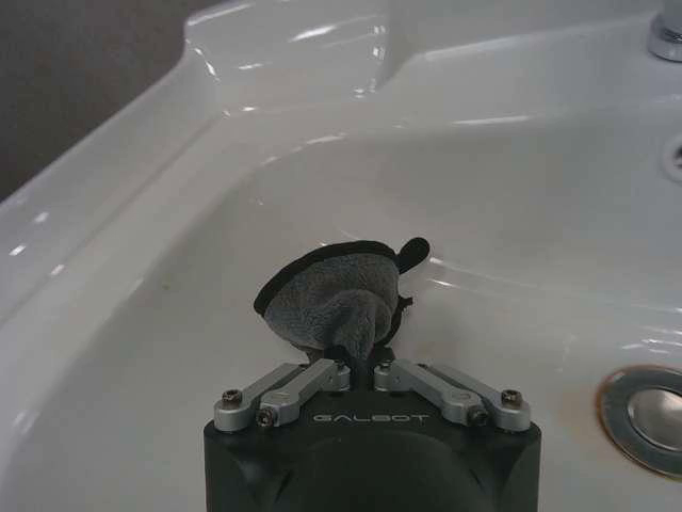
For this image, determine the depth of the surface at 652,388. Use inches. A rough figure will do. 9 in
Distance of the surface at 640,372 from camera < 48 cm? yes
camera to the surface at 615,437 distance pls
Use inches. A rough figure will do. 9 in
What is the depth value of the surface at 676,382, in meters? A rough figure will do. 0.23 m
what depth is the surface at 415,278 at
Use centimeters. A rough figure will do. 30 cm
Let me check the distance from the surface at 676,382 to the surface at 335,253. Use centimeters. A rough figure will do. 20 cm
